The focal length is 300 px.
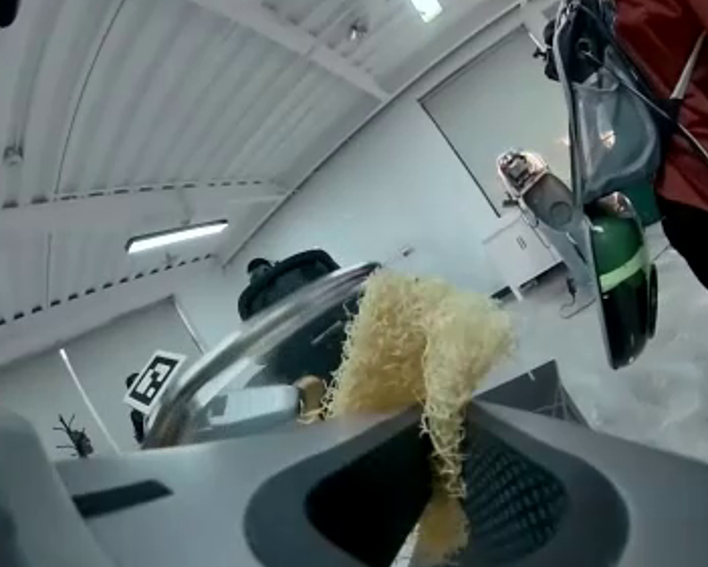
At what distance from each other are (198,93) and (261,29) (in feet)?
2.52

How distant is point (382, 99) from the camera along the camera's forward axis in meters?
3.17

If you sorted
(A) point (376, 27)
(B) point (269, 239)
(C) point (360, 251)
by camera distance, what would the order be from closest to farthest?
(A) point (376, 27) → (C) point (360, 251) → (B) point (269, 239)

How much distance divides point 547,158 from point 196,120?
138.42 inches

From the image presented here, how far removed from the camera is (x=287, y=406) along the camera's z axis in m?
0.24

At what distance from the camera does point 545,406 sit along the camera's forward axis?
1.095 feet

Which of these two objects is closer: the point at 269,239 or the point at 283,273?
the point at 283,273

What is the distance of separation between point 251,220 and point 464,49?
3844 millimetres

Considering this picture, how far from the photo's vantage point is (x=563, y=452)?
5.9cm

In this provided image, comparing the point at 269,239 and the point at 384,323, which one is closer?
the point at 384,323

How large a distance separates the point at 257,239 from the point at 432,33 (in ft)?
12.48

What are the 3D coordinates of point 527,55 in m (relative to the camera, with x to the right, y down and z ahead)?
(1.821, -2.641, 2.517)

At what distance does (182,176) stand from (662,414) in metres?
3.94

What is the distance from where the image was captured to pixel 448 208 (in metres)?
3.40

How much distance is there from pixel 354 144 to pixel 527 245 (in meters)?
2.51

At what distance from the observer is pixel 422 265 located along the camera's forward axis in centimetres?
371.9

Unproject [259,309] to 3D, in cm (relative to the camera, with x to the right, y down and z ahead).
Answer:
(-24.5, 6.8, 81.6)

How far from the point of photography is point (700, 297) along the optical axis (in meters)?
0.91

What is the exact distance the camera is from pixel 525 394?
0.39 meters

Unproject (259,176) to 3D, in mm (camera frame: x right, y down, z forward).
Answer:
(-1257, -1330, 3881)

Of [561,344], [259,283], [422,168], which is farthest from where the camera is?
[422,168]

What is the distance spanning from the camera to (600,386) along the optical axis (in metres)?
1.11

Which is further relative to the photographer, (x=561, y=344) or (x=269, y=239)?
(x=269, y=239)
